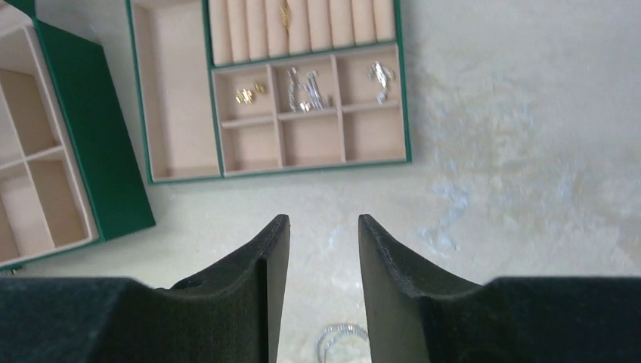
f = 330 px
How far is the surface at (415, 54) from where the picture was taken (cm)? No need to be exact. Its depth is about 25 cm.
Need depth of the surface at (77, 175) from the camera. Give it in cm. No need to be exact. Close to 24 cm.
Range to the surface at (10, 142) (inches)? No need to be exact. 12 in.
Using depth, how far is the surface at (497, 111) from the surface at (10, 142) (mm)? I'd say 437 mm.
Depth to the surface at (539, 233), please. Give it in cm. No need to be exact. Estimated at 25 cm.
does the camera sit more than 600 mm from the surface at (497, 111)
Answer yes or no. no
